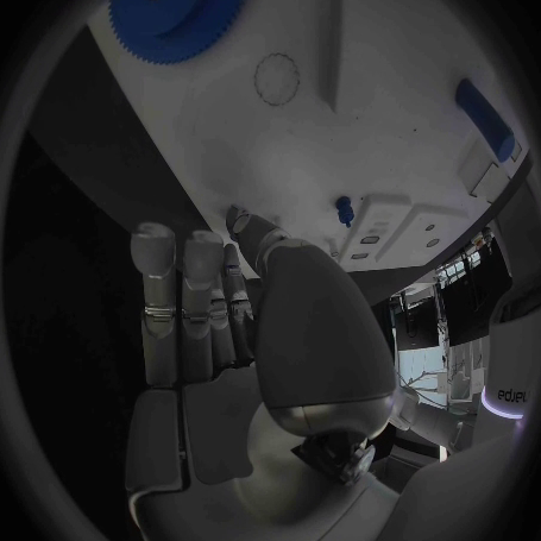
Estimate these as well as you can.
<question>what is distance of the small blue peg @ (x=343, y=208) to the camera
[centimetres] Reply in plain English.</question>
<answer>Its depth is about 12.9 centimeters.</answer>
<question>Order pixel (x=319, y=233) and pixel (x=137, y=152) by distance to the camera: which is closest? Reply in plain English.</question>
<answer>Pixel (x=137, y=152) is closer.</answer>
<question>Checking: how far is pixel (x=351, y=260) from my camera right now in centimetres? Reply in plain English.</question>
<answer>That's 22.3 centimeters.</answer>
<question>Pick the farther one: pixel (x=302, y=232) or pixel (x=301, y=203). Reply in plain English.</question>
<answer>Pixel (x=302, y=232) is deeper.</answer>
<question>How much is the distance from pixel (x=301, y=203) to the small blue peg @ (x=343, y=208) in centimetres? Reply in plain English.</question>
<answer>They're about 3.8 centimeters apart.</answer>
<question>Pixel (x=334, y=237) is how far from pixel (x=302, y=232) in centimetres? Reply in plain English.</question>
<answer>It's about 4.2 centimeters.</answer>
